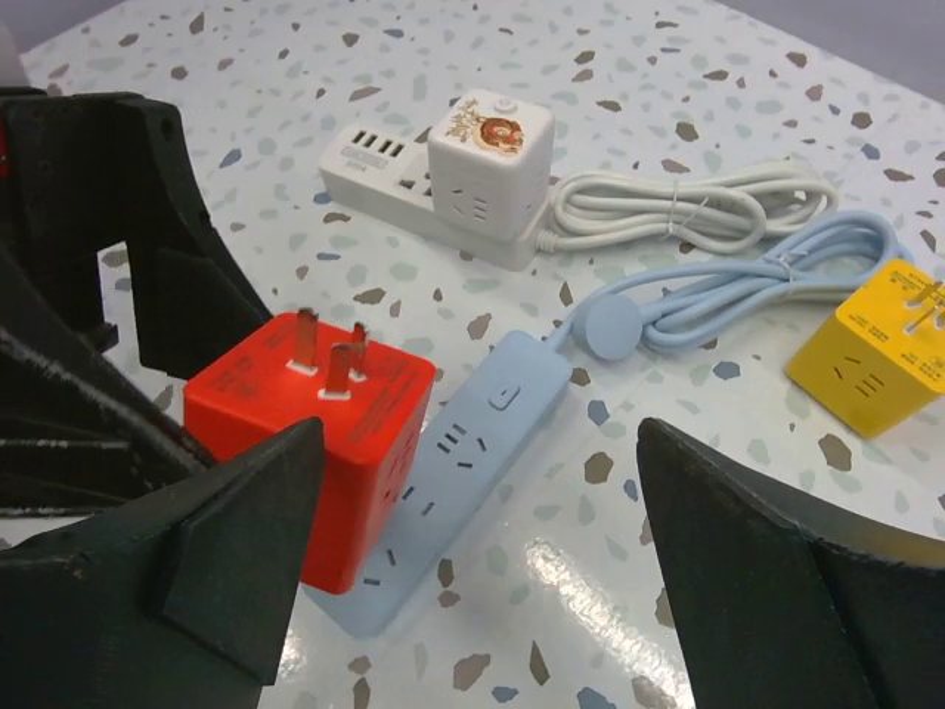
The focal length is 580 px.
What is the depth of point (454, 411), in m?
0.305
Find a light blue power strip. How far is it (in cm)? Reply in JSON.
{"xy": [480, 432], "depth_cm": 29.9}
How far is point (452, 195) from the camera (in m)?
0.332
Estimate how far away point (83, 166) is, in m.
0.184
